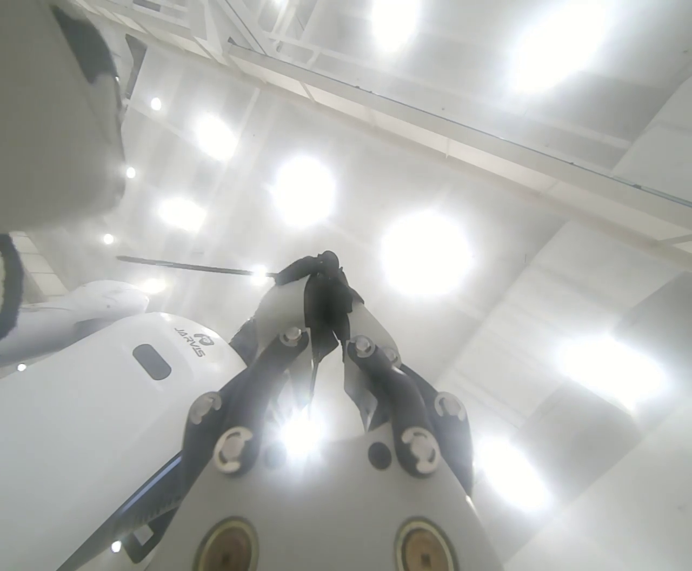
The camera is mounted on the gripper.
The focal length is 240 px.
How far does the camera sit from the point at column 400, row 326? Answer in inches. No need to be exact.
It's 103in away.
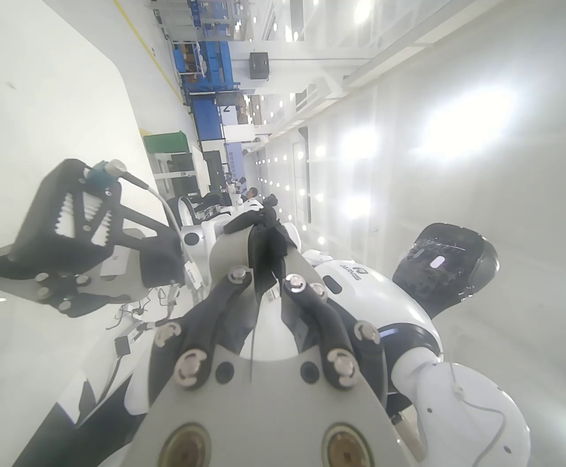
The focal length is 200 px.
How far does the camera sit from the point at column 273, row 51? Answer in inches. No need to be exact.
It's 148in away.
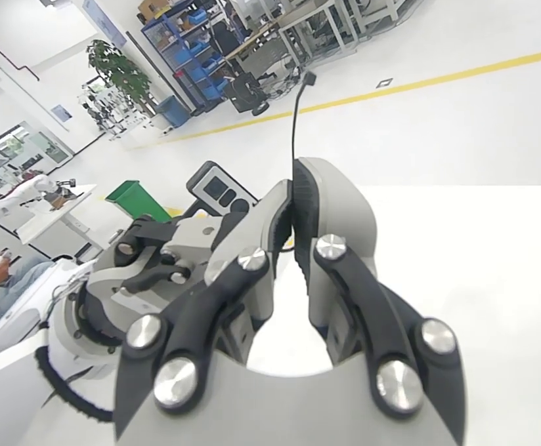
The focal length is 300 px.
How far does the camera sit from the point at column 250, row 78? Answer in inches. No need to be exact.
It's 142in away.
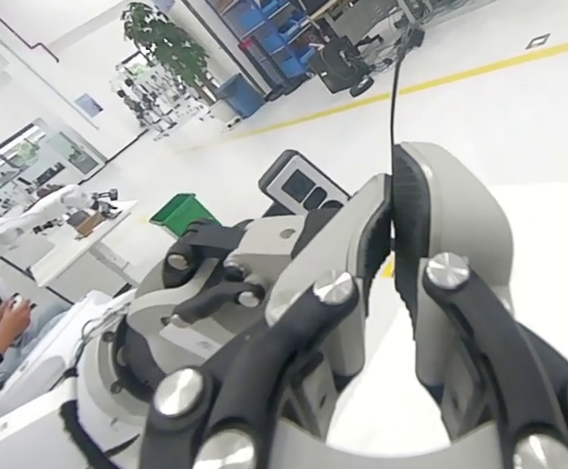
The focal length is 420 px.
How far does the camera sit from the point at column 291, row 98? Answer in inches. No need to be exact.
It's 188in away.
